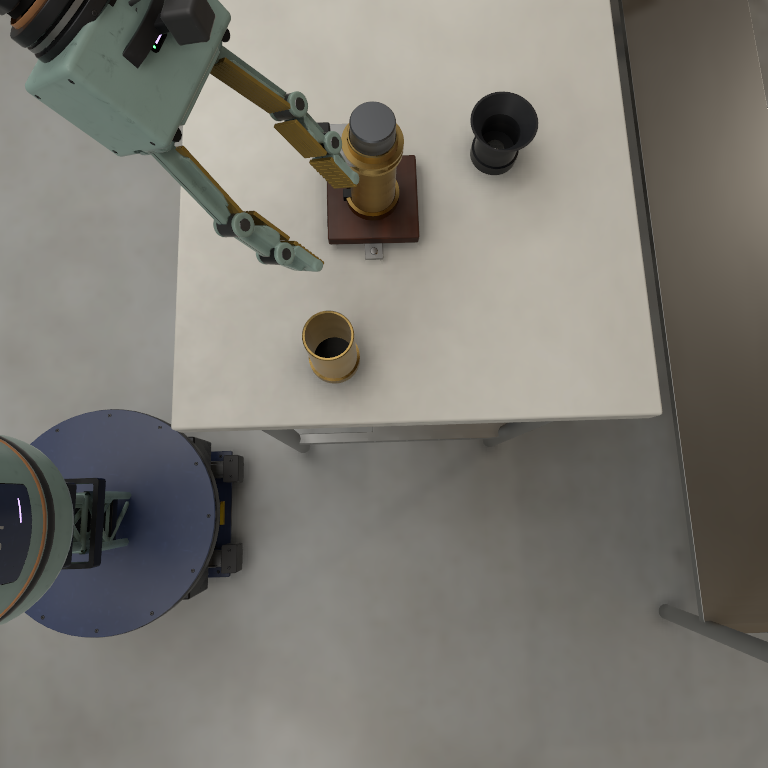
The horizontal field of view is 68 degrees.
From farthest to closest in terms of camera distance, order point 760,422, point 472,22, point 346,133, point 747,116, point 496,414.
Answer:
point 747,116, point 760,422, point 472,22, point 496,414, point 346,133

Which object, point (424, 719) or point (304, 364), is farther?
point (424, 719)

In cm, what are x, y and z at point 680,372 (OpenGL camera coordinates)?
(73.0, 2.8, -140.1)

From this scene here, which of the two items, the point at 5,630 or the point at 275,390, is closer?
the point at 275,390

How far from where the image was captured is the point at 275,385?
0.719 meters

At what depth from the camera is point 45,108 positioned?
5.698ft

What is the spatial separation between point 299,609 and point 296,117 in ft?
4.167

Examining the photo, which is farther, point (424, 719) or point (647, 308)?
point (424, 719)

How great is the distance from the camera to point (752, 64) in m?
1.573

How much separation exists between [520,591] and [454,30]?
4.171 feet

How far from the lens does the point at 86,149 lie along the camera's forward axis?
5.618 feet

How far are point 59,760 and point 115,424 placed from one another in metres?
0.857

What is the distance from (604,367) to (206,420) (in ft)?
1.670

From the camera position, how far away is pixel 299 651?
4.762ft

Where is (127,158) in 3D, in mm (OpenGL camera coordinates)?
(-770, 677, -1709)

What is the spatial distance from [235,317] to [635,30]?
60.17 inches

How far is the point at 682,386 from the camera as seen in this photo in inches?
54.91

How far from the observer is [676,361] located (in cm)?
140.7

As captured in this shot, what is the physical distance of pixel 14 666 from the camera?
1.434 m

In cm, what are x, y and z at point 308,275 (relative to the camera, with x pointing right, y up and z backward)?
(-9.9, 14.3, -74.8)

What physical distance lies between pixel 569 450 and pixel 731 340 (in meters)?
0.482

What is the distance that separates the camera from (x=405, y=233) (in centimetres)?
74.2

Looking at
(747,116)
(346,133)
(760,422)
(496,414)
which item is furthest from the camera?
(747,116)
